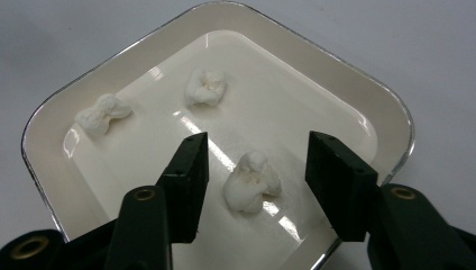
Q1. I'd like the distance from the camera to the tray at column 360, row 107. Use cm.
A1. Somewhere near 12.9 centimeters.

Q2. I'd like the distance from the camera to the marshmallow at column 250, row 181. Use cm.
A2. Somewhere near 10.4 centimeters.

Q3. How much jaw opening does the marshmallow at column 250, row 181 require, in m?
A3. I'd estimate 0.025 meters.

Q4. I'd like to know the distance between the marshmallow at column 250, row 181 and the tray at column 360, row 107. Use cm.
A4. Looks like 7.3 centimeters.

